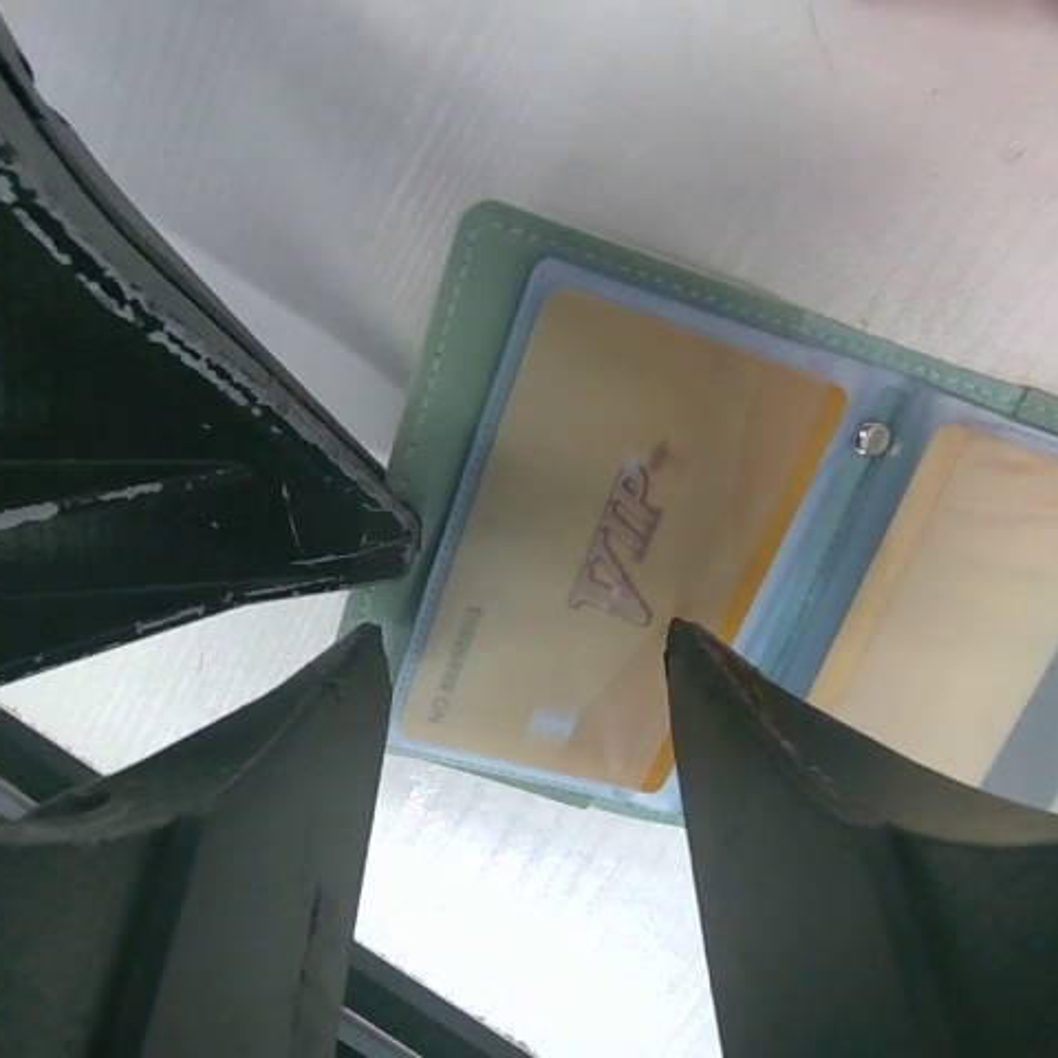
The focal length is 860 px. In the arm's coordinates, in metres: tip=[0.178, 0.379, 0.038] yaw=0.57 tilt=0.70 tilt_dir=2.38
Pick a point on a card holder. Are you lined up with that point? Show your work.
Card holder: at (638, 441)
Going straight down, the gripper lands at: (544, 585)
Offset right in the image ~ 0.018 m
Offset up in the image ~ 0.029 m
Image right, in the arm's axes = (cos(yaw), sin(yaw)) = (cos(0.57), sin(0.57)) = (0.842, 0.540)
Image up, in the arm's axes = (-sin(yaw), cos(yaw)) = (-0.540, 0.842)
Move = offset right * image right + offset up * image up = 0.018 * (0.842, 0.540) + 0.029 * (-0.540, 0.842) = (-0.001, 0.034) m
Goal = tip + move = (0.178, 0.379) + (-0.001, 0.034) = (0.177, 0.413) m
Distance to move = sqrt((-0.001)**2 + 0.034**2) = 0.034 m
Lined up (within 0.02 m)? 0.034 >= 0.02, so no
